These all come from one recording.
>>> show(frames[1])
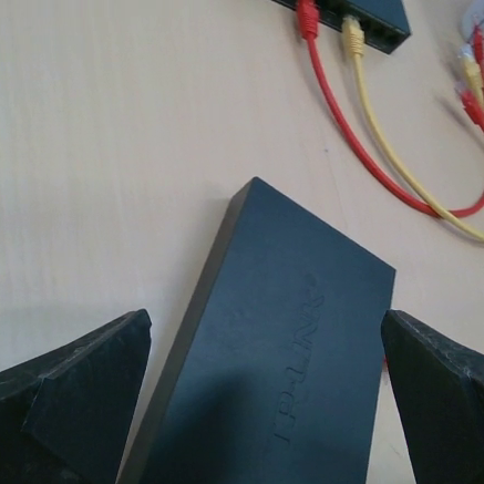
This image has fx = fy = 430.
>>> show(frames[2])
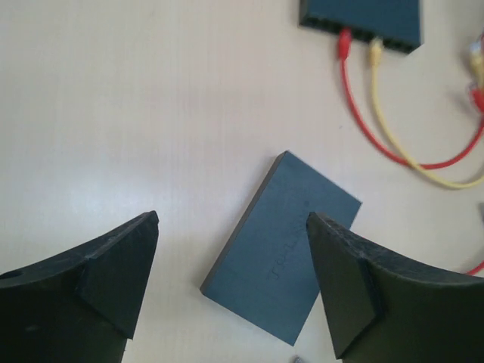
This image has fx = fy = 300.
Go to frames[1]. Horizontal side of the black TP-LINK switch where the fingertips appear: left
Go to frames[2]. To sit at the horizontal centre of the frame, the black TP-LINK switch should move left.
